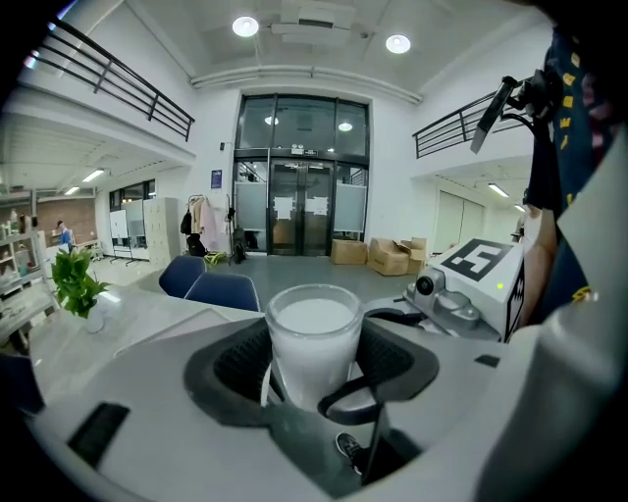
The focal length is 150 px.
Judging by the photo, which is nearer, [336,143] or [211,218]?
[211,218]

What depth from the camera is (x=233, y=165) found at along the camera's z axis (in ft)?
10.620

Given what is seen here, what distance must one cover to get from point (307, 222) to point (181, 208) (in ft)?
11.310

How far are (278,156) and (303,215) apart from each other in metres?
1.652

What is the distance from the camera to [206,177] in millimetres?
3005

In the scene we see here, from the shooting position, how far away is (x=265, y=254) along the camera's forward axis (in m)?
3.889

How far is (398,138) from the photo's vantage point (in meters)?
3.256

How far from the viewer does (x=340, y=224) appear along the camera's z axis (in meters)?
3.975

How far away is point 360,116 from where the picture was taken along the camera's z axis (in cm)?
337.2

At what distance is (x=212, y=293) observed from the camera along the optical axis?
2.033 feet

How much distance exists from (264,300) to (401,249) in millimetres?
2971

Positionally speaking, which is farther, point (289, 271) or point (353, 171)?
point (353, 171)

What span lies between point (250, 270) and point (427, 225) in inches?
198.75

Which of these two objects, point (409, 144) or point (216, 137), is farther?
point (409, 144)

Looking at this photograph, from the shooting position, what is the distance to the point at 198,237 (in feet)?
9.740

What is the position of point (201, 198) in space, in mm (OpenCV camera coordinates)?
(-2513, -1114, 2767)

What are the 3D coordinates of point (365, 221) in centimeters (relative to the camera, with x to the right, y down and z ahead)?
(143.3, -75.5, 396.0)
